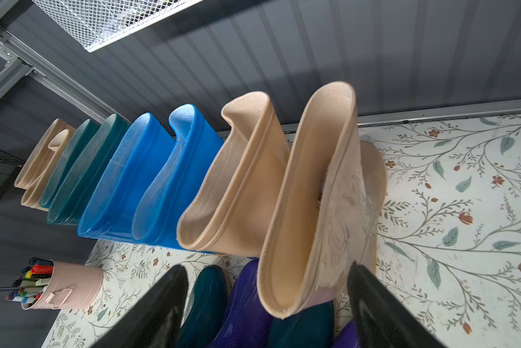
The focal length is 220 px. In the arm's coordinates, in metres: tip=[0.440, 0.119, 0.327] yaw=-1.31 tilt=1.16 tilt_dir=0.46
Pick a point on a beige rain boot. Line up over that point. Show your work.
Beige rain boot: at (226, 218)
Spot straight below the gripper: (304, 293)
Error right in the picture ≈ -0.066 m
Error up in the picture ≈ 0.055 m
Picture right, in the arm's axes = (cos(yaw), sin(yaw)) = (cos(-1.31), sin(-1.31)) = (0.258, -0.966)
Picture up, in the arm's axes = (-sin(yaw), cos(yaw)) = (0.966, 0.258)
Move = error right × picture right + error up × picture up = -0.066 × (0.258, -0.966) + 0.055 × (0.966, 0.258) = (0.036, 0.078) m
Goal = tip + move = (0.440, 0.119) + (0.036, 0.078) = (0.476, 0.197) m
Distance to move = √(0.036² + 0.078²) = 0.086 m
Lined up already (within 0.02 m)? 0.086 ≥ 0.02, so no
